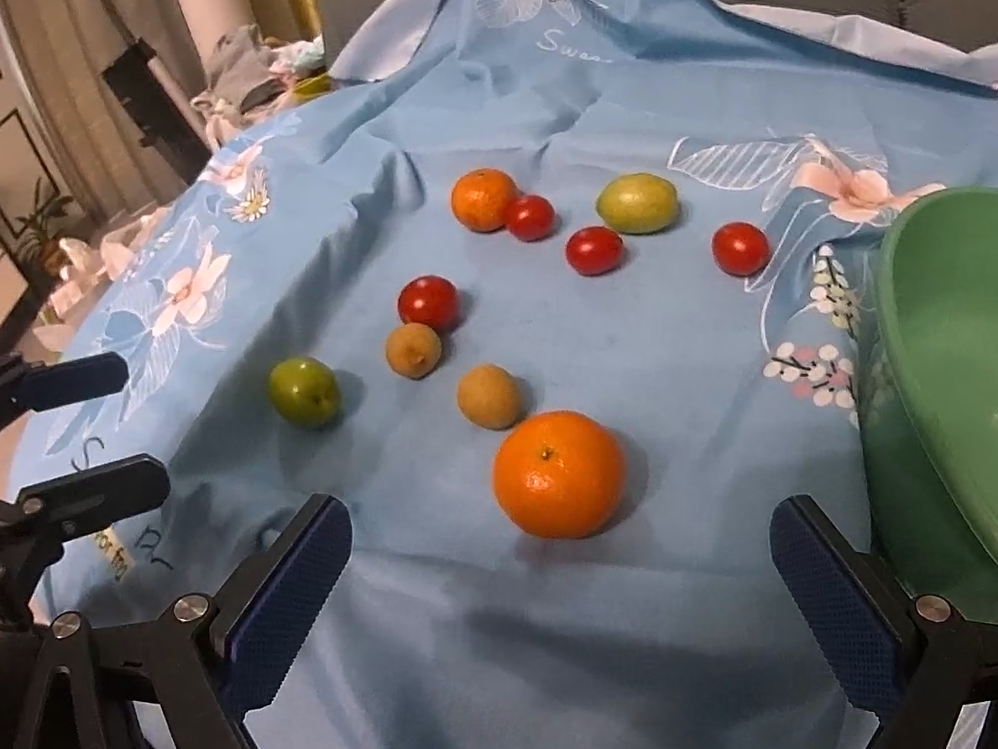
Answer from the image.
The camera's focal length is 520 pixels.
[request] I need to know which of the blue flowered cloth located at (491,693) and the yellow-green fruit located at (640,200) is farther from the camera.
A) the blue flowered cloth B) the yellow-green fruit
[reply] B) the yellow-green fruit
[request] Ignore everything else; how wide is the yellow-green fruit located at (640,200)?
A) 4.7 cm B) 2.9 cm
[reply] A) 4.7 cm
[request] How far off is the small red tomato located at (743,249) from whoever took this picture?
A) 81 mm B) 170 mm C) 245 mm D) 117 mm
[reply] C) 245 mm
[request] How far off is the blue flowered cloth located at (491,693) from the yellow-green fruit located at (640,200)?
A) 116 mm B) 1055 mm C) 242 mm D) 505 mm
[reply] C) 242 mm
